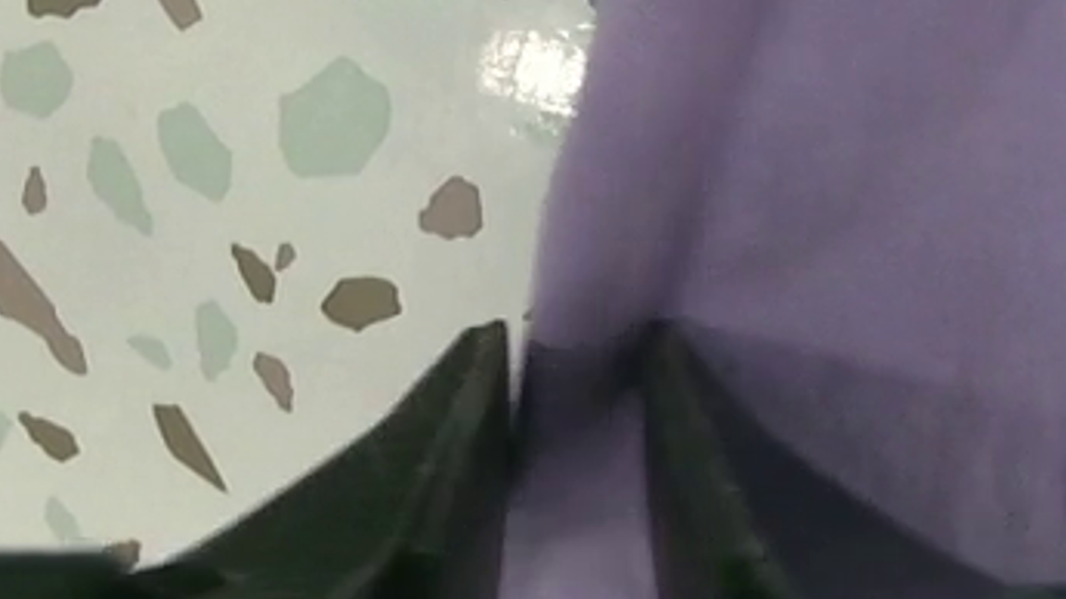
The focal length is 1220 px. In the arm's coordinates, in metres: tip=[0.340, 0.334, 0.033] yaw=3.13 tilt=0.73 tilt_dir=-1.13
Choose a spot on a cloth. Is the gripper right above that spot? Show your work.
Cloth: at (1064, 121)
Spot straight below the gripper: (572, 356)
Offset right in the picture ≈ 0.054 m
Offset up in the picture ≈ 0.030 m
Picture right, in the arm's axes = (cos(yaw), sin(yaw)) = (cos(3.13), sin(3.13)) = (-1.000, 0.012)
Picture up, in the arm's axes = (-sin(yaw), cos(yaw)) = (-0.012, -1.000)
Move = offset right * picture right + offset up * picture up = 0.054 * (-1.000, 0.012) + 0.030 * (-0.012, -1.000) = (-0.054, -0.029) m
Goal = tip + move = (0.340, 0.334) + (-0.054, -0.029) = (0.286, 0.305) m
Distance to move = sqrt((-0.054)^2 + (-0.029)^2) = 0.061 m
Lined up (within 0.02 m)? 0.061 >= 0.02, so no
